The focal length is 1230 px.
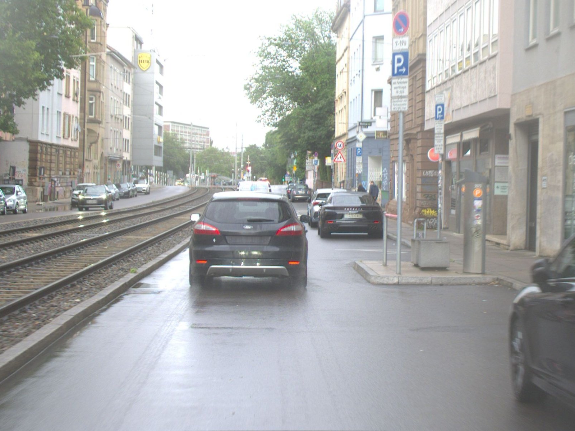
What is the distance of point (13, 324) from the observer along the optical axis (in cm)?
1365

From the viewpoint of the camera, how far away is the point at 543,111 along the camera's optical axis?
91.0ft

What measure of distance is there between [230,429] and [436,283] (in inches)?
478

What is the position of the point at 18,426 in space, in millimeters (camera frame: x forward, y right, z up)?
(7954, -1741, -1354)

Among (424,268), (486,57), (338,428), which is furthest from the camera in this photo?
(486,57)

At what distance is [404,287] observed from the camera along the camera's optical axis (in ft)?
65.1

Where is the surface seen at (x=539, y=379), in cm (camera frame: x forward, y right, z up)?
(838, 171, -110)

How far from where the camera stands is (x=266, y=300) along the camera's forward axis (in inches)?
676

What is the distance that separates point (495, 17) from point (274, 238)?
17.3 meters

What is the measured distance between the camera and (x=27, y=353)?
10.6 metres

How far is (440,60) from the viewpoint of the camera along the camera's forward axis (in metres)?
43.7

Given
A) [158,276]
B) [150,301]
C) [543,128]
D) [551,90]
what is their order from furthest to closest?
[543,128], [551,90], [158,276], [150,301]

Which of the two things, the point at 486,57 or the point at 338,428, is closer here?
the point at 338,428

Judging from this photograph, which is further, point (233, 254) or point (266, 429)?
point (233, 254)

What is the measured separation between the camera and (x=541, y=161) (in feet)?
97.2

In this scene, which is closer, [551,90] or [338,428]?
[338,428]

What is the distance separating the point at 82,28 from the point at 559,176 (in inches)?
1935

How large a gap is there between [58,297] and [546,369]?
396 inches

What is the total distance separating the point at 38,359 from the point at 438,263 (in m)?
11.9

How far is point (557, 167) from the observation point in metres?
26.3

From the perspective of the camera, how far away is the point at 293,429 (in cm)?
800

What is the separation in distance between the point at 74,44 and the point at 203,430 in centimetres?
6696

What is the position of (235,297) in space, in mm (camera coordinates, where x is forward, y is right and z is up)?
(17641, -746, -1174)
